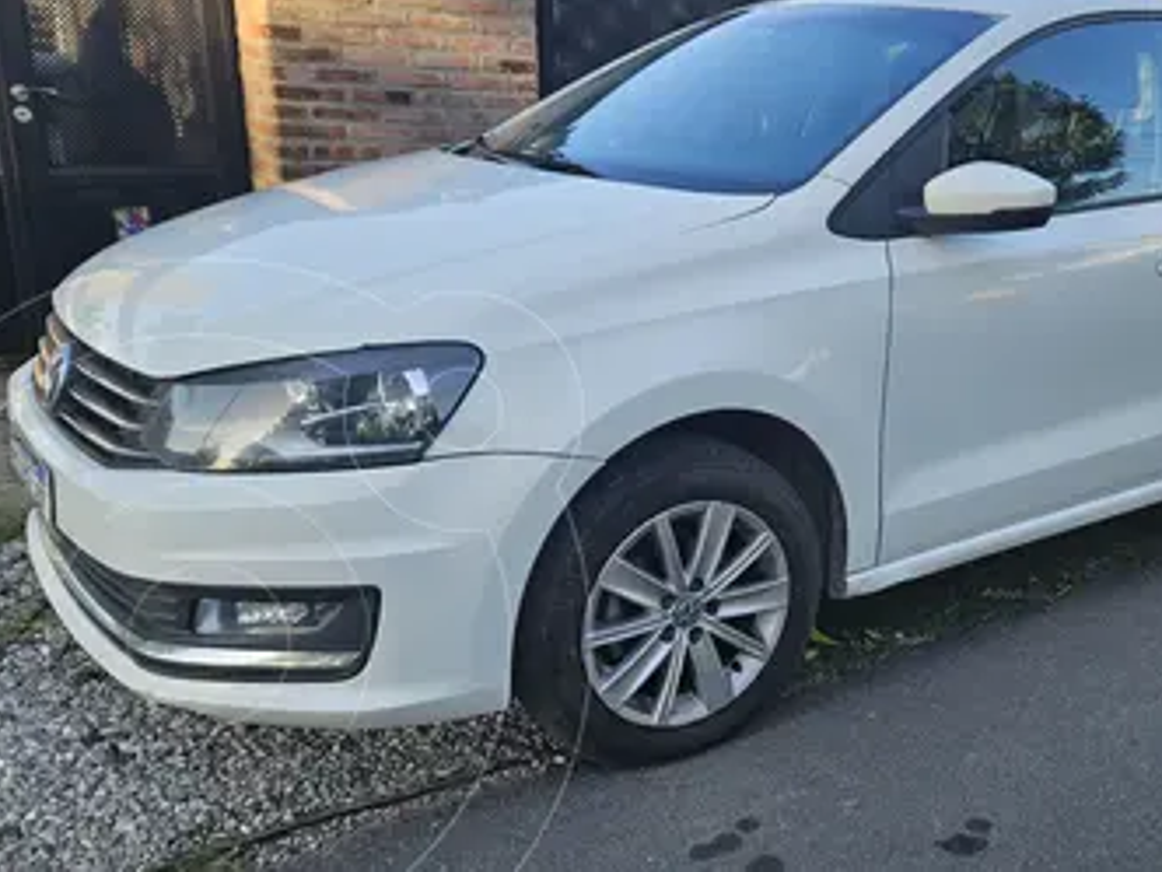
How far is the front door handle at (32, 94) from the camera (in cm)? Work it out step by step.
Edges: (8, 93), (62, 97)
Actual span ≈ 22.7 cm
Span in the image = √((62 − 8)² + (97 − 93)²) = 54 px
Focal length ≈ 1330 px
Distance = focal length × actual span ÷ span in the image = 1330 × 22.7 ÷ 54 = 559.1 cm
